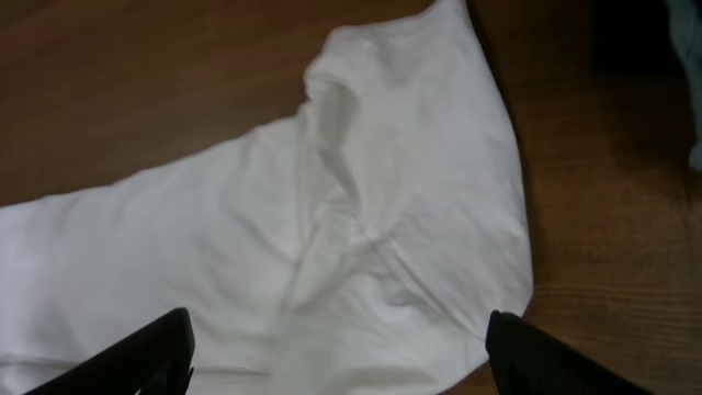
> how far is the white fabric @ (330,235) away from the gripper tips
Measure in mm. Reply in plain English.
Straight-line range from the fingertips to the white fabric @ (330,235): 164 mm.
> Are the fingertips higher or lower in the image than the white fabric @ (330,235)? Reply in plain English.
In the image, the fingertips appear lower than the white fabric @ (330,235).
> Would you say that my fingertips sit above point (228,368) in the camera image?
Yes.
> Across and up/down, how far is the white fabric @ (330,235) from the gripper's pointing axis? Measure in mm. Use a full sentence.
Move the gripper 13 mm to the left and 62 mm down.
